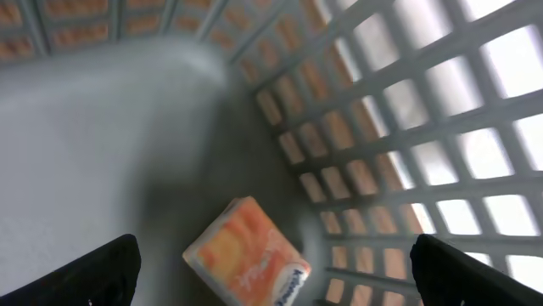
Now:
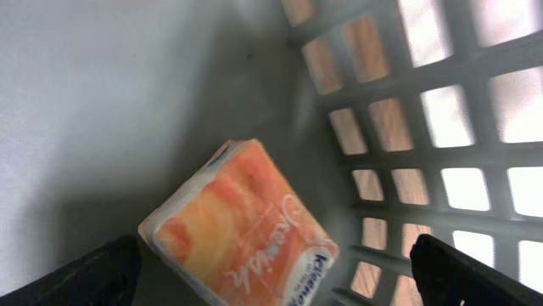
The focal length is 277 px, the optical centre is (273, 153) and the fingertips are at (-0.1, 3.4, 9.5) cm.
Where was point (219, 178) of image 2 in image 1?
[230, 220]
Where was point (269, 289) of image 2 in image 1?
[262, 289]
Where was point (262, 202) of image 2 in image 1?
[256, 234]
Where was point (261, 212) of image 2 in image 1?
[255, 240]
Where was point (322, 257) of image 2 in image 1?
[299, 272]
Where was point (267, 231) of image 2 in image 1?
[259, 252]
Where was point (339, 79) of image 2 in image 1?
[302, 155]
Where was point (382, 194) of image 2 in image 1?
[339, 228]
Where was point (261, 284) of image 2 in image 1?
[257, 286]
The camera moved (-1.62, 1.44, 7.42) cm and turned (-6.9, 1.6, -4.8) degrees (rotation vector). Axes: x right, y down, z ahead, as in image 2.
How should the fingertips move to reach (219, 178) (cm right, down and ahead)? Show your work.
In image 1: (230, 220)
Lens distortion: small
With the camera's turn undone = (230, 220) rotated by (6.9, -1.6, 4.8) degrees = (219, 182)
Shift in y = 182 - 178 = 4 px, too small to triangulate
Depth by eye ≈ 9.7 cm
Right of the camera = (x - centre x) × depth / focal length = (219 - 273) × 9.7 / 277 = -1.9 cm
Down from the camera = (y - centre y) × depth / focal length = (178 - 153) × 9.7 / 277 = 0.9 cm
Offset = (right, down, depth) - fingertips = (-1.9, 0.9, 9.7) - (-0.1, 3.4, 9.5) = (-1.8, -2.5, 0.2) cm
Would the fingertips close on that exact spot? no
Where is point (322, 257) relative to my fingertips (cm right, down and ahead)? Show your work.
In image 1: (299, 272)
Lens distortion: small
With the camera's turn undone = (299, 272) rotated by (6.9, -1.6, 4.8) degrees = (282, 235)
Shift in x = 282 - 322 = -40 px
Pixels from centre = 282 - 273 = 9 px
Depth = (focal length × move right - pixels from centre × move ahead) / shift = (277 × (-1.62) - 9 × 7.42) / (-40) = (-448.74 - 66.78) / (-40) = -515.52 / (-40) = 12.9 cm
Right of the camera = (x - centre x) × depth / focal length = (322 - 273) × 12.9 / 277 = 2.3 cm
Down from the camera = (y - centre y) × depth / focal length = (257 - 153) × 12.9 / 277 = 4.8 cm
Offset = (right, down, depth) - fingertips = (2.3, 4.8, 12.9) - (-0.1, 3.4, 9.5) = (2.4, 1.4, 3.4) cm
Would the fingertips close on that exact spot? no
